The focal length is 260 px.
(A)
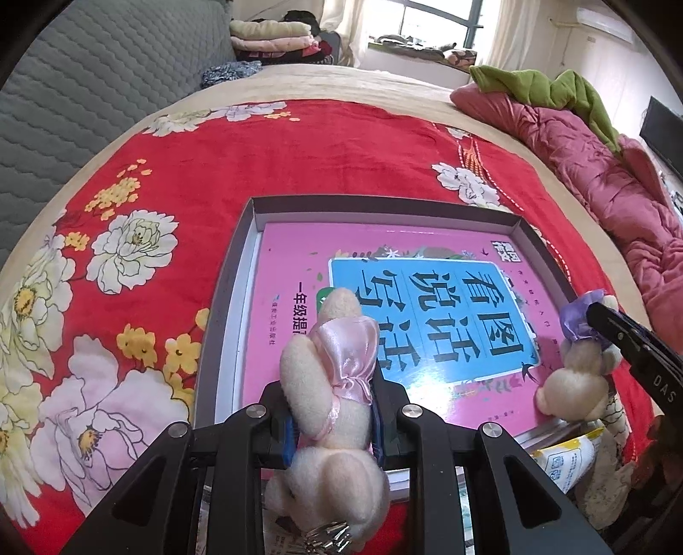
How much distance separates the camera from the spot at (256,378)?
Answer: Approx. 14.9 centimeters
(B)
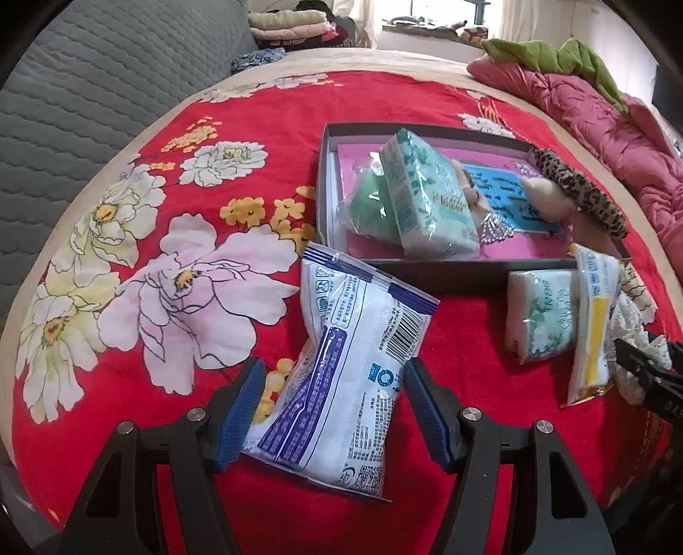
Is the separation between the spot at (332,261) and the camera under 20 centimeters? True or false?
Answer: True
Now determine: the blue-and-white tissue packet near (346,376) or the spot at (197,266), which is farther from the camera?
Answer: The spot at (197,266)
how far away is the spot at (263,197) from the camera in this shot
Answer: Approx. 21.4 centimeters
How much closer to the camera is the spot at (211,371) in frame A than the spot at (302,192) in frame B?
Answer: 9.4 centimeters
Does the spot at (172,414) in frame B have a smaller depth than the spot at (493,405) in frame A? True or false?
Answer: True
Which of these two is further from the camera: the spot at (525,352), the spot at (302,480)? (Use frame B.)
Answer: The spot at (525,352)
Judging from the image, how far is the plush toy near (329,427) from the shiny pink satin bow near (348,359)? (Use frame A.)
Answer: Approx. 2.5 centimeters
